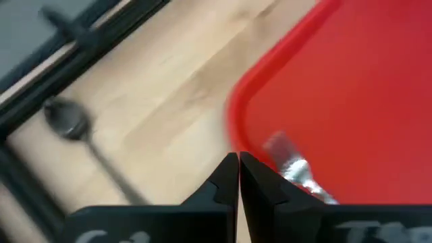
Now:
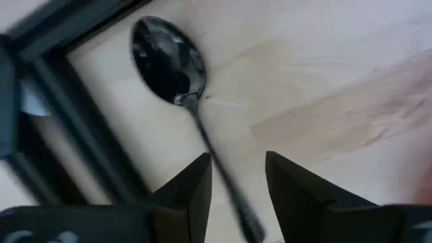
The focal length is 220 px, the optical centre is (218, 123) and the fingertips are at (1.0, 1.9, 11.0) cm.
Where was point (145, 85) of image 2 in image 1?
[55, 135]
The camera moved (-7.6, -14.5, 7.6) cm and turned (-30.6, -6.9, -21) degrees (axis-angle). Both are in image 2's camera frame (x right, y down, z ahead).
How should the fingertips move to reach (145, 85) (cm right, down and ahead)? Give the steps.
In image 1: (55, 135)
Lens distortion: small
Corrected for the turn = (55, 135) rotated by (30.6, 6.9, 21) degrees = (96, -50)
Disparity in y = -50 − 85 = -135 px
Pixels from centre = -50 − 123 = -173 px
Depth = (focal length × move down − pixels from centre × move ahead) / disparity = (220 × (-14.5) − (-173) × 7.6) / (-135) = (-3190 − (-1314.8)) / (-135) = -1875.2 / (-135) = 13.9 cm
Right of the camera = (x − centre x) × depth / focal length = (145 − 218) × 13.9 / 220 = -4.6 cm
Down from the camera = (y − centre y) × depth / focal length = (85 − 123) × 13.9 / 220 = -2.4 cm
Offset = (right, down, depth) − fingertips = (-4.6, -2.4, 13.9) − (1.0, 1.9, 11.0) = (-5.6, -4.3, 2.9) cm
Between the fingers? no
